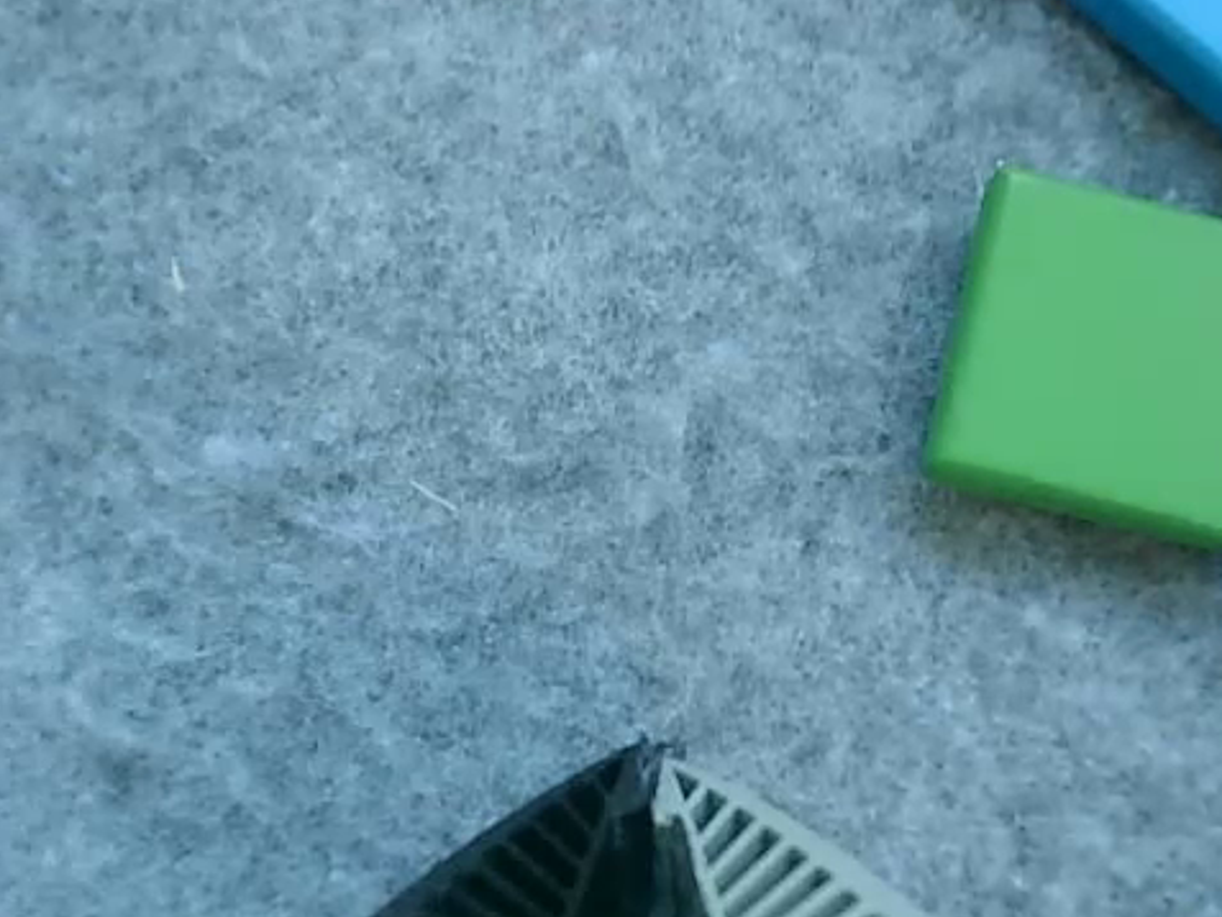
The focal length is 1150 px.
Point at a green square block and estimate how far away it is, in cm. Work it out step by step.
Position in the image: (1118, 349)
Endpoints: (1078, 516), (1153, 202)
Span in pixels = √((1153 − 1078)² + (516 − 202)²) = 323 px
Actual span ≈ 3.5 cm
Distance from the camera = focal length × actual span ÷ span in pixels = 1150 × 3.5 ÷ 323 = 12.5 cm
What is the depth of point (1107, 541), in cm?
13.4
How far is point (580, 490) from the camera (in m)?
0.135
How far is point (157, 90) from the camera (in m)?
0.139
